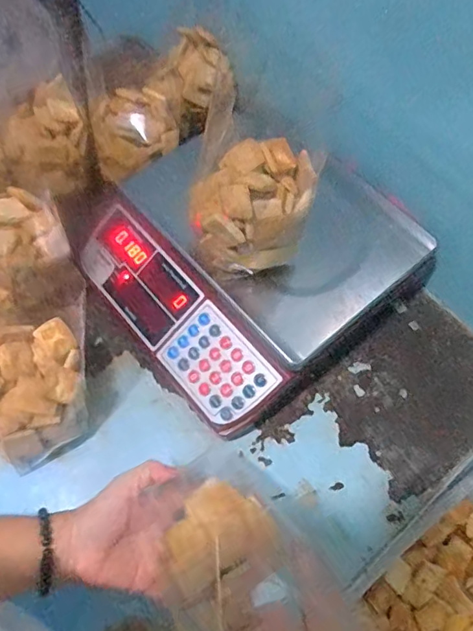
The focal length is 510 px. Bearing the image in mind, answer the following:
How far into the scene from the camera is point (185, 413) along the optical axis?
580mm

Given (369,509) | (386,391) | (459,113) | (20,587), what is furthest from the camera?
(459,113)

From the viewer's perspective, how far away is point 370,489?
0.549 m

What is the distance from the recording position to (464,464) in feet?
1.837

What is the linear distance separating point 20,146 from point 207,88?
0.258m

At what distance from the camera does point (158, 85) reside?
26.61 inches

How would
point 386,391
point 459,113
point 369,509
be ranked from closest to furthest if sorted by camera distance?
point 369,509 → point 386,391 → point 459,113

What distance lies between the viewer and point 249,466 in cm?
55.7

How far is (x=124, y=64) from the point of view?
0.683 metres

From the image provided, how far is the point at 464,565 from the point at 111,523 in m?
0.500

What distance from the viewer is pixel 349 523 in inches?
21.00

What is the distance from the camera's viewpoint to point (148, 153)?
627 millimetres

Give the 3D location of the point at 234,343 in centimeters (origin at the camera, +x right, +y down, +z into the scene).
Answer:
(-0.2, 3.0, 53.3)

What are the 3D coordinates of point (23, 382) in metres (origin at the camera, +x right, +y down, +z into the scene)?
(-0.202, 0.064, 0.481)

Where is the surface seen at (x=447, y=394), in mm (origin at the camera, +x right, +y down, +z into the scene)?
(252, 94, 604)

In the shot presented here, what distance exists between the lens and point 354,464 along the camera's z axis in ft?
1.831

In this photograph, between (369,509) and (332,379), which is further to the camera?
(332,379)

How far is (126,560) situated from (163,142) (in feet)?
1.535

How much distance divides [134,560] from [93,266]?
32.0 cm

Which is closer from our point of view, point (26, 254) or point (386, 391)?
point (26, 254)

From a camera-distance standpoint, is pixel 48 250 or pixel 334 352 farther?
pixel 334 352

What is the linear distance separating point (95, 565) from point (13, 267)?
1.011 feet

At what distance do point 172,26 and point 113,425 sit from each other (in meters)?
0.515
